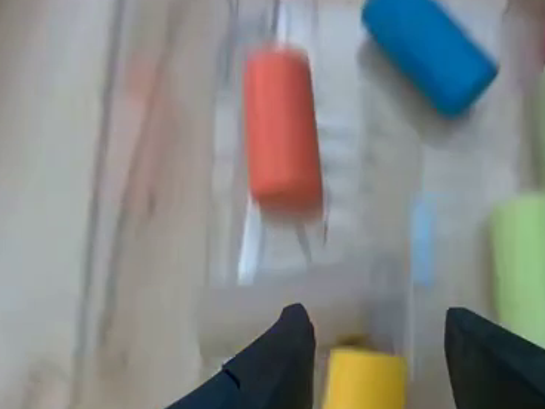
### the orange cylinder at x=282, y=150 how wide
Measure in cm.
I'd say 2.8 centimetres.

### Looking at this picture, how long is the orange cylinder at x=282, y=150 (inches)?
2.7 inches, roughly.

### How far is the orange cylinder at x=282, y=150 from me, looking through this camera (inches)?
The orange cylinder at x=282, y=150 sits about 7.3 inches away.

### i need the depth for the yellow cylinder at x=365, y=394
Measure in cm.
Around 17.3 centimetres.

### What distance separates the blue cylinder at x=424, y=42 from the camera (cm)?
I'd say 19.6 centimetres.

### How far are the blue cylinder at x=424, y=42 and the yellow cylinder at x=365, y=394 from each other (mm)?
I'd say 142 millimetres.

